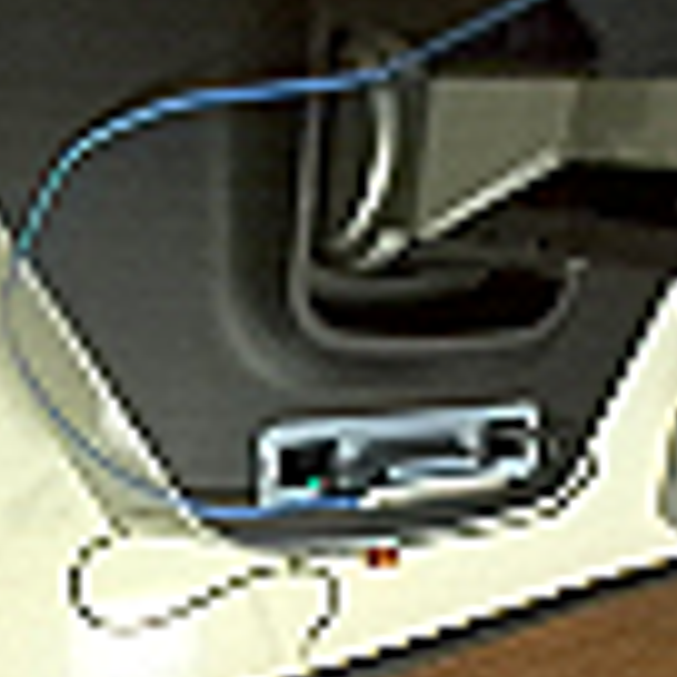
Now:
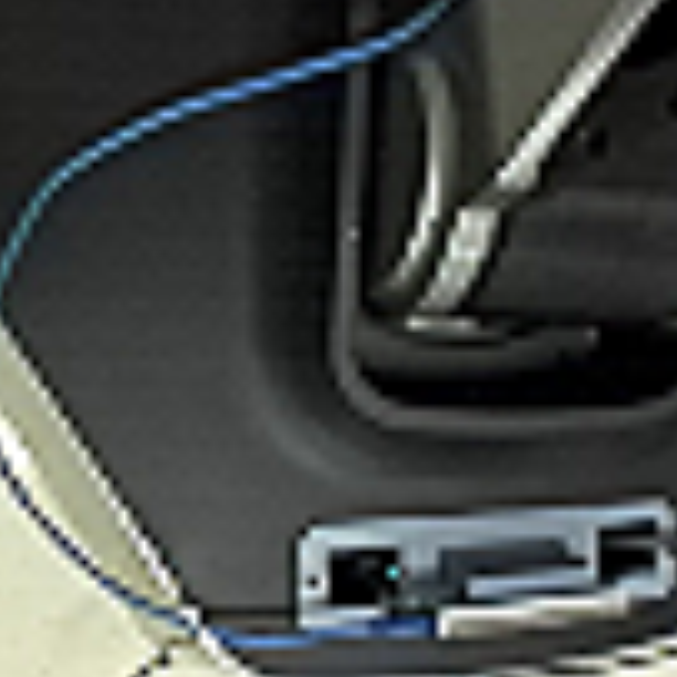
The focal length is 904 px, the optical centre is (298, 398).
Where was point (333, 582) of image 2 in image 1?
[283, 468]
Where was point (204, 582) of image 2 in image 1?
[186, 468]
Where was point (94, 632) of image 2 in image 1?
[43, 515]
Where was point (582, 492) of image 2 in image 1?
[472, 394]
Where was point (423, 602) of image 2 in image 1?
[353, 482]
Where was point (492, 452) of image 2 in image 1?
[405, 368]
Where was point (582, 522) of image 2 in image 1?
[471, 421]
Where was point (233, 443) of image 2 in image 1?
[211, 362]
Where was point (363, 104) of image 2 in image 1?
[320, 96]
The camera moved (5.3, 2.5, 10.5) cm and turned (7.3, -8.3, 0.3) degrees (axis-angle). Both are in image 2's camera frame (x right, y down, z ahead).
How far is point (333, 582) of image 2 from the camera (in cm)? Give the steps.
Match in image 1: (283, 468)
Lens distortion: small
With the camera's turn undone = (283, 468) rotated by (-7.3, 8.3, -0.3) degrees = (416, 587)
Parallax in x = 416 - 333 = 83 px
Pixels from centre = 416 - 298 = 118 px
Depth = (focal length × move right - pixels from centre × move ahead) / parallax = (904 × 5.3 - 118 × 10.5) / 83 = (4791.2 - 1239) / 83 = 3552.2 / 83 = 42.8 cm
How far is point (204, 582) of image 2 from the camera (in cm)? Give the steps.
Match in image 1: (186, 468)
Lens distortion: small
With the camera's turn undone = (186, 468) rotated by (-7.3, 8.3, -0.3) degrees = (318, 585)
Parallax in x = 318 - 204 = 114 px
Pixels from centre = 318 - 298 = 20 px
Depth = (focal length × move right - pixels from centre × move ahead) / parallax = (904 × 5.3 - 20 × 10.5) / 114 = (4791.2 - 210) / 114 = 4581.2 / 114 = 40.2 cm
